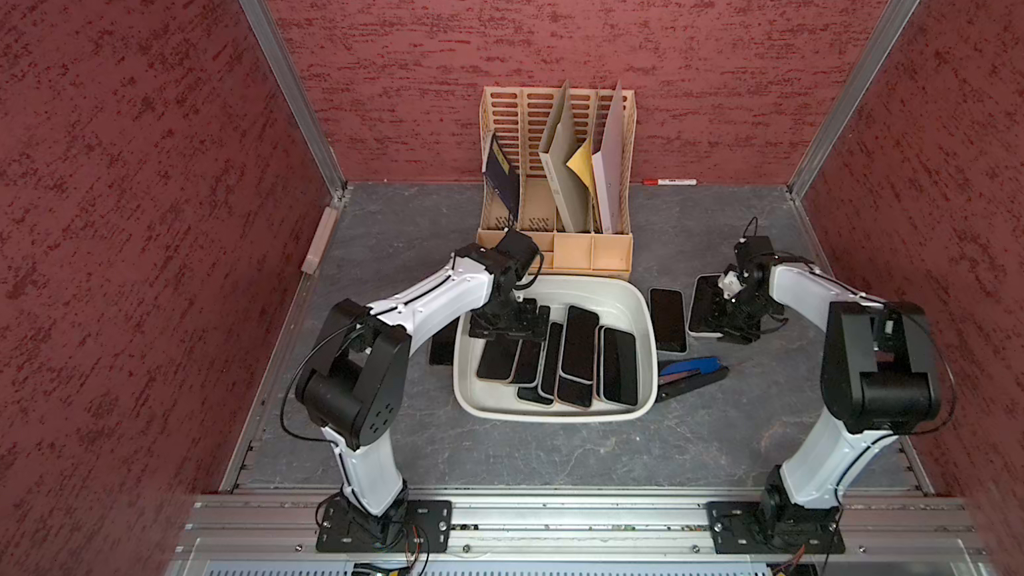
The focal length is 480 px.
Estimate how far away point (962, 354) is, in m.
0.782
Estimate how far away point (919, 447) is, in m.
0.870
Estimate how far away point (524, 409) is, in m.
0.885
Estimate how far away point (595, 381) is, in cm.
87.6
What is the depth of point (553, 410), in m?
0.872
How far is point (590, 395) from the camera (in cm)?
87.6
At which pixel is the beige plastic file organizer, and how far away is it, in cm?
(559, 249), 104.3 cm
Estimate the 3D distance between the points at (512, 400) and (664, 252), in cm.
48.7
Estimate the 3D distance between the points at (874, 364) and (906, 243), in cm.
53.6
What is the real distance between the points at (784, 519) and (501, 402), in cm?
47.1
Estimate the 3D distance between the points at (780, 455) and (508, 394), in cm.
48.7
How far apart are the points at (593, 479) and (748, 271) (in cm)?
42.8
